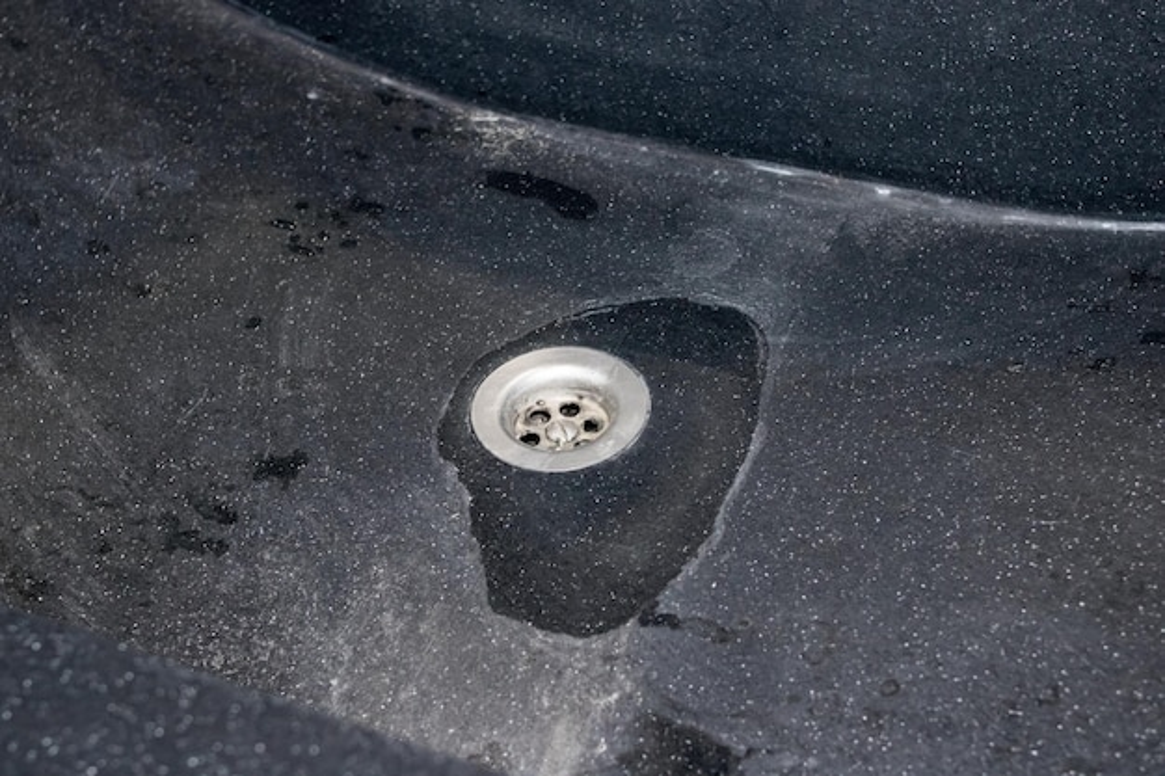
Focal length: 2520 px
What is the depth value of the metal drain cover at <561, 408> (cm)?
97.4 centimetres
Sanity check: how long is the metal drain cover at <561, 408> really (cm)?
7.0 centimetres
